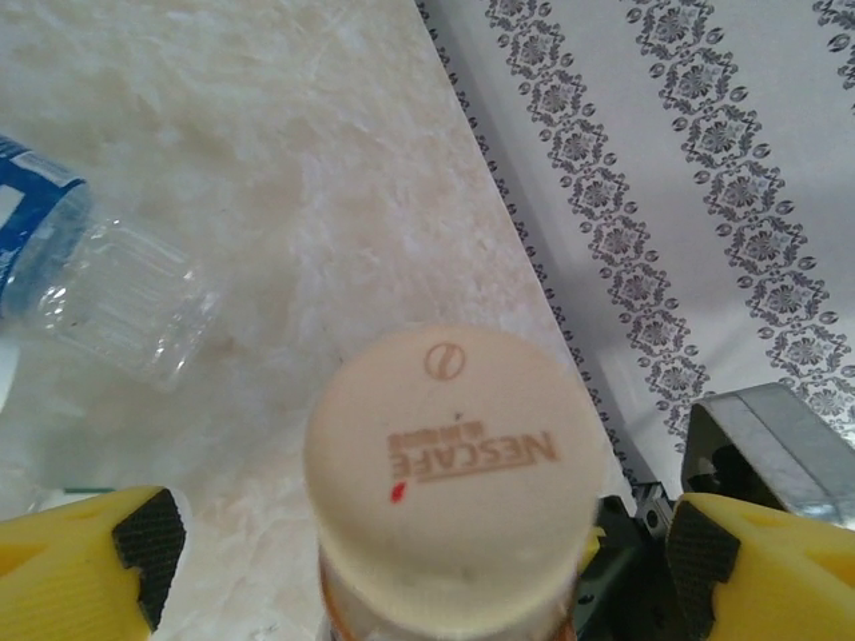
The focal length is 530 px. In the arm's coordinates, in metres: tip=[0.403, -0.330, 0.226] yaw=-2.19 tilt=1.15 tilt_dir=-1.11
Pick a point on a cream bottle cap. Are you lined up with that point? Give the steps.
Cream bottle cap: pixel (458, 450)
Going straight down, the gripper lands at: (69, 557)
Error right in the picture ≈ -0.020 m (measured parallel to the ground, though from here the point appears right of the landing spot)
Error up in the picture ≈ 0.004 m
Picture right, in the arm's axes = (cos(yaw), sin(yaw)) = (cos(-2.19), sin(-2.19)) = (-0.580, -0.814)
Picture up, in the arm's axes = (-sin(yaw), cos(yaw)) = (0.814, -0.580)
Move = error right · picture right + error up · picture up = -0.020 · (-0.580, -0.814) + 0.004 · (0.814, -0.580) = (0.015, 0.014) m
New position = tip + move = (0.403, -0.330) + (0.015, 0.014) = (0.418, -0.316) m
Length of the move = √(0.015² + 0.014²) = 0.021 m
Lined up (within 0.02 m)? 0.021 ≥ 0.02, so no
